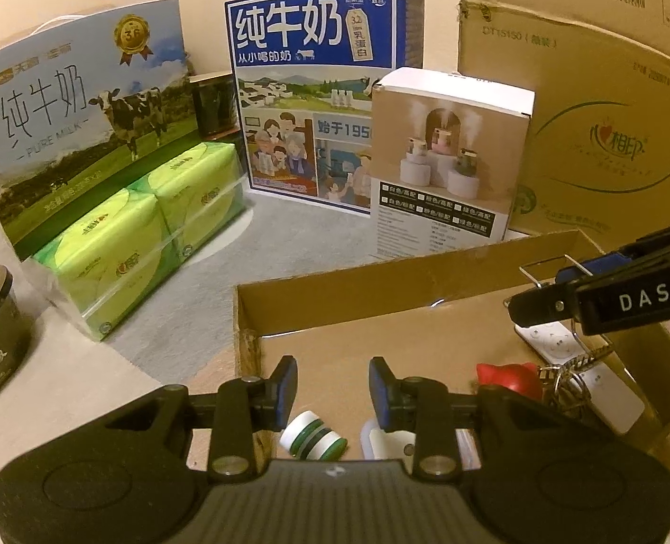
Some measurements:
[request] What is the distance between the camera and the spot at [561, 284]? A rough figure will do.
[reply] 131 mm.
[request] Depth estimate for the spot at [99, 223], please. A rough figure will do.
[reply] 275 mm.
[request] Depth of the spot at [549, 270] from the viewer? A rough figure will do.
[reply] 318 mm.
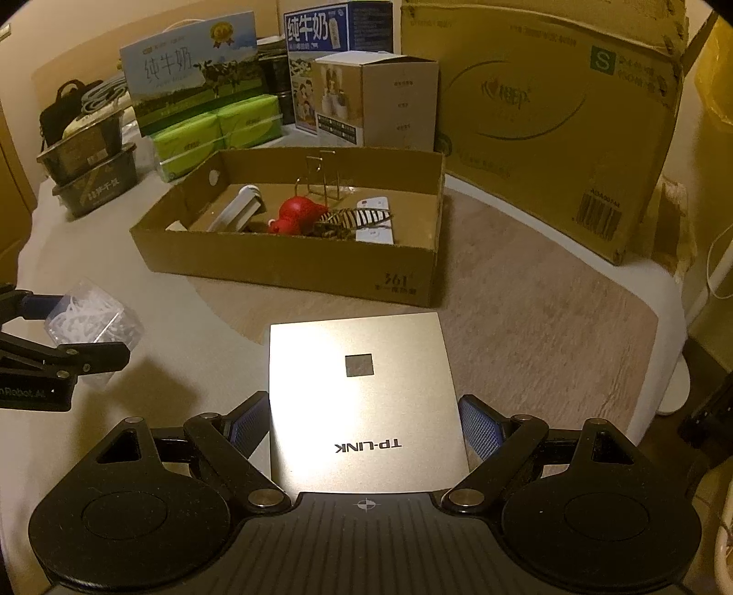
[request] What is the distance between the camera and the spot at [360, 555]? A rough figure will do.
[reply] 43 mm.
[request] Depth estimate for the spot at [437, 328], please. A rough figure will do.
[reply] 148 mm.
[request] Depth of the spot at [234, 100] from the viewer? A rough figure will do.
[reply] 549 mm.
